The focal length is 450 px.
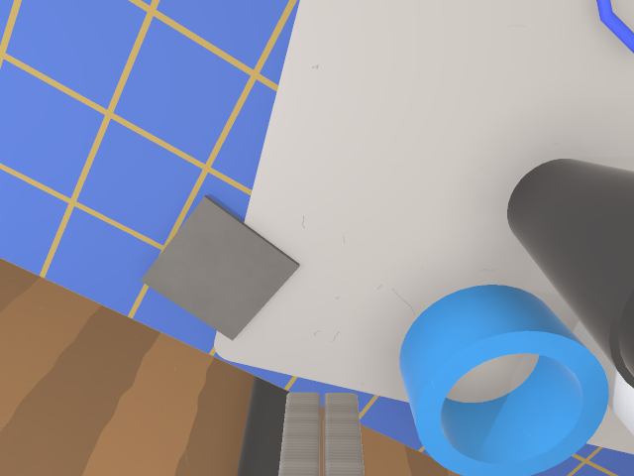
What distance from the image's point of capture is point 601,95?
225 mm

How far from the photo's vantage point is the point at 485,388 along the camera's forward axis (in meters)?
0.294

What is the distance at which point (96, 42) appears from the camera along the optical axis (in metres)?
0.214

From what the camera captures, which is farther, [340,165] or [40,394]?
[40,394]

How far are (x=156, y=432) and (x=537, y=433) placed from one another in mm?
500

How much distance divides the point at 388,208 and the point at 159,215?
0.127m

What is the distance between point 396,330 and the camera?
0.277m

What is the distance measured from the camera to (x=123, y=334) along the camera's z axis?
70.9 centimetres

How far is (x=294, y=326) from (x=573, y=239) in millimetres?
161

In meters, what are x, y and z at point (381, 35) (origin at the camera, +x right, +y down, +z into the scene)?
(0.031, -0.097, 0.213)

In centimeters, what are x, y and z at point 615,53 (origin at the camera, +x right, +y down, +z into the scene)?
(14.5, -9.0, 21.7)

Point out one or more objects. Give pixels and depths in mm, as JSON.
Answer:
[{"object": "tile", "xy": [219, 269], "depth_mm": 255}, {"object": "cup", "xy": [583, 246], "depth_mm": 167}]

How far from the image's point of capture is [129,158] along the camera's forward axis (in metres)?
0.235

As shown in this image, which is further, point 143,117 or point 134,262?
point 134,262

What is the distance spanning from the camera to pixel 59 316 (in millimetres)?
671

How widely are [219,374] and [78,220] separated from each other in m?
0.558

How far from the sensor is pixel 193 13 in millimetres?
209

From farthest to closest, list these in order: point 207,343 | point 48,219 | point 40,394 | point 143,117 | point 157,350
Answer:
point 157,350 → point 40,394 → point 207,343 → point 48,219 → point 143,117
